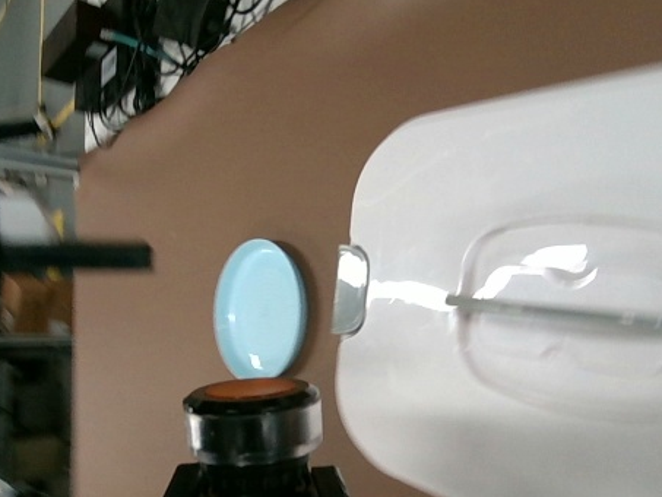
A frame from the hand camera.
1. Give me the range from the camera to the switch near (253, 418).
5.1 inches
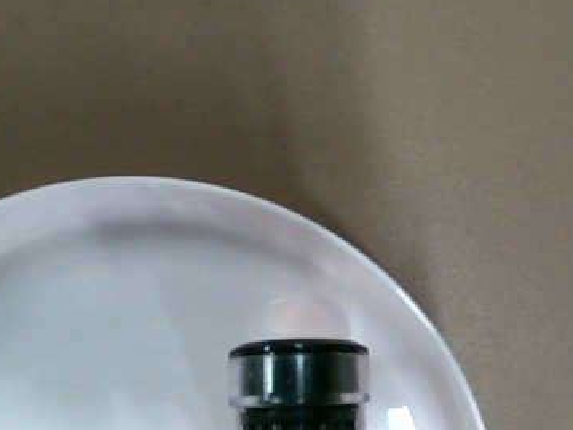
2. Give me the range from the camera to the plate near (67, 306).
6.5 inches
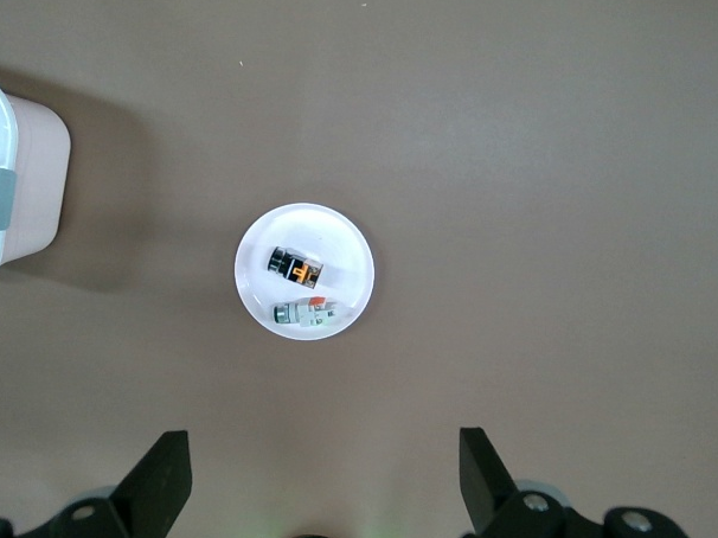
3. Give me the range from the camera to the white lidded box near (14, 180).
18.4 inches
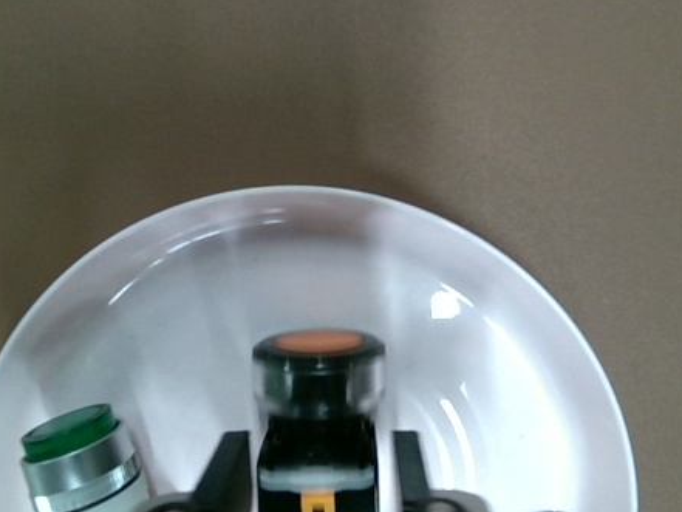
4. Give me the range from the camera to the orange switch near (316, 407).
5.6 inches
